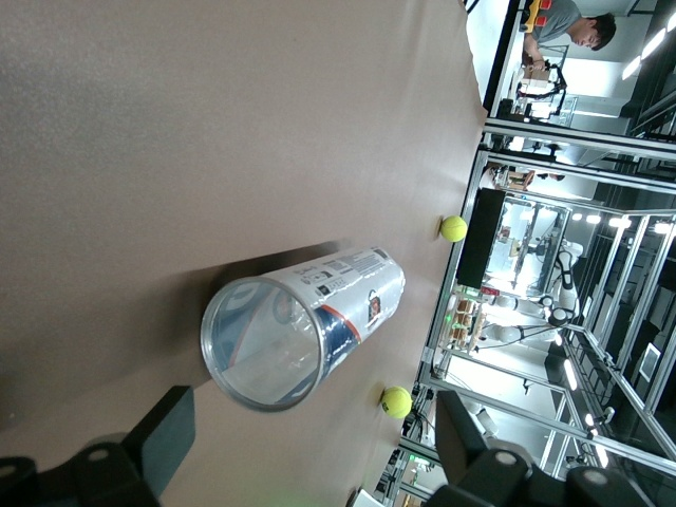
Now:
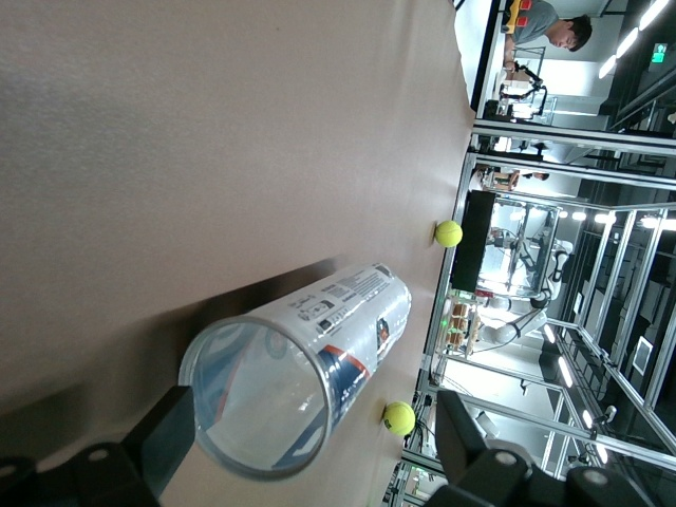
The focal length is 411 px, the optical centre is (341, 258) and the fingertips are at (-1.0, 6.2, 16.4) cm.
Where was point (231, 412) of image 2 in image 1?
[241, 360]
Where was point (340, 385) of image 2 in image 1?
[334, 343]
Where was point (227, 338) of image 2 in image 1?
[242, 299]
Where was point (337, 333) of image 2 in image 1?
[334, 298]
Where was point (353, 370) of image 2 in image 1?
[346, 331]
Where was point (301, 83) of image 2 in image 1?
[313, 85]
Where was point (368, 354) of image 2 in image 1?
[359, 319]
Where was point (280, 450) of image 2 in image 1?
[279, 393]
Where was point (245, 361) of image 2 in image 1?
[254, 323]
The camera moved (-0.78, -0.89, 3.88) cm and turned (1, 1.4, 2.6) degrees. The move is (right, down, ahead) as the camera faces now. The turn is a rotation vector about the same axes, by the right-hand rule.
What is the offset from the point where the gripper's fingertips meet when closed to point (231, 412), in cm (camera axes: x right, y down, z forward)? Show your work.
Match in image 1: (241, 360)
Lens distortion: small
Corrected for the turn = (241, 360) rotated by (-1, -1.4, -2.6) degrees = (235, 373)
Parallax in y = 373 - 412 = -39 px
Pixels from centre = 373 - 258 = 115 px
Depth = (focal length * move down - pixels from centre * move ahead) / parallax = (411 * (-0.89) - 115 * 3.88) / (-39) = (-365.79 - 446.2) / (-39) = -811.99 / (-39) = 20.8 cm
Right of the camera = (x - centre x) * depth / focal length = (231 - 341) * 20.8 / 411 = -5.6 cm
Down from the camera = (y - centre y) * depth / focal length = (412 - 258) * 20.8 / 411 = 7.8 cm
From the fingertips = (right, down, depth) - fingertips = (-5.6, 7.8, 20.8) - (-1.0, 6.2, 16.4) = (-4.6, 1.6, 4.4) cm
Between the fingers? no
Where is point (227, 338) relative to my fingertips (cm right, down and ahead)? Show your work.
Match in image 1: (242, 299)
Lens distortion: small
Corrected for the turn = (242, 299) rotated by (-1, -1.4, -2.6) degrees = (233, 311)
Parallax in y = 311 - 338 = -27 px
Pixels from centre = 311 - 258 = 53 px
Depth = (focal length * move down - pixels from centre * move ahead) / parallax = (411 * (-0.89) - 53 * 3.88) / (-27) = (-365.79 - 205.64) / (-27) = -571.43 / (-27) = 21.2 cm
Right of the camera = (x - centre x) * depth / focal length = (227 - 341) * 21.2 / 411 = -5.9 cm
Down from the camera = (y - centre y) * depth / focal length = (338 - 258) * 21.2 / 411 = 4.1 cm
From the fingertips = (right, down, depth) - fingertips = (-5.9, 4.1, 21.2) - (-1.0, 6.2, 16.4) = (-4.9, -2.1, 4.8) cm
Between the fingers? no
